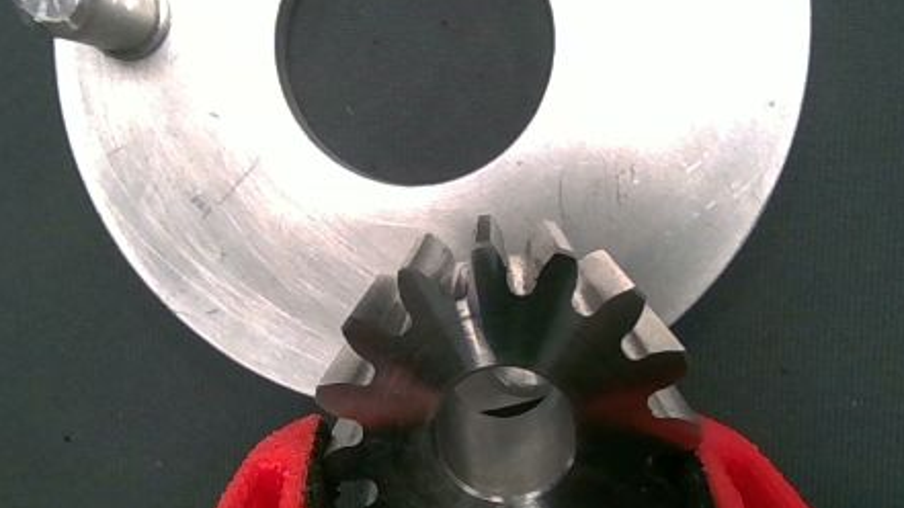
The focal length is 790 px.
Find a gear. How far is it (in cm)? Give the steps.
Location: (552, 353)
Edges: (345, 326), (664, 504)
Apparent span = √((664 − 345)² + (504 − 326)²) = 365 px
True span ≈ 4.0 cm
Depth = focal length × true span / apparent span = 790 × 4.0 / 365 = 8.7 cm
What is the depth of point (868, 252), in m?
0.143
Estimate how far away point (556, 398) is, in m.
0.091
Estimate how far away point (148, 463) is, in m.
0.163
